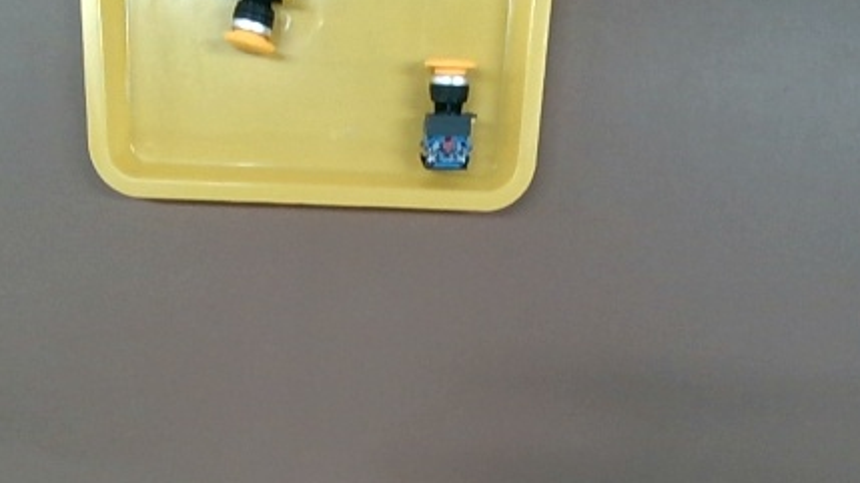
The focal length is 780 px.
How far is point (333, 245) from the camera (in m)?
0.621
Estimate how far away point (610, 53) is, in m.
0.585
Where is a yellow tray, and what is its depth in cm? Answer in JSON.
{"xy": [129, 163], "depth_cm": 58.9}
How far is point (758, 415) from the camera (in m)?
0.665
